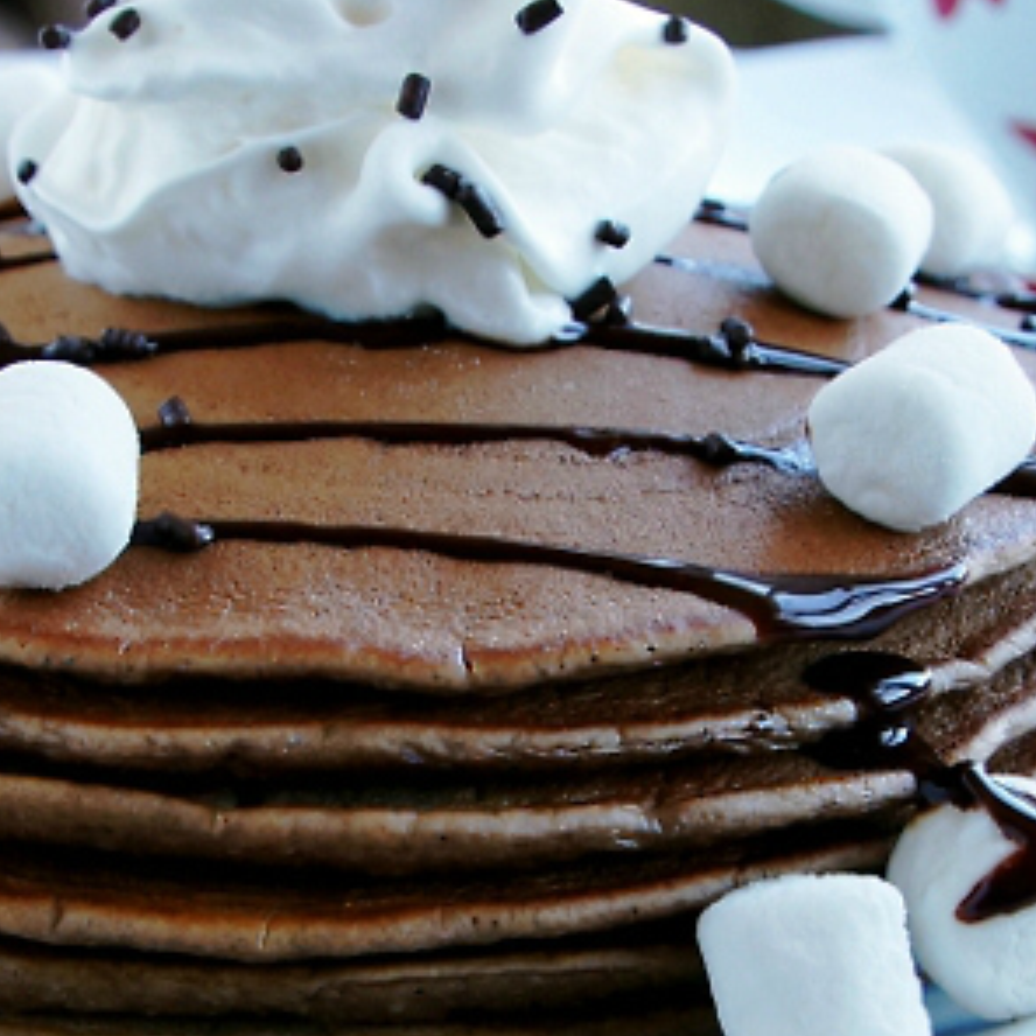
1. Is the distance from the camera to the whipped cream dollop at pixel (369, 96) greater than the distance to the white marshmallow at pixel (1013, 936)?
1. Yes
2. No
1
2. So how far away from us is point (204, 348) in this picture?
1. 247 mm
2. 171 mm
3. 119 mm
1
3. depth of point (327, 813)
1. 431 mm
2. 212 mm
2
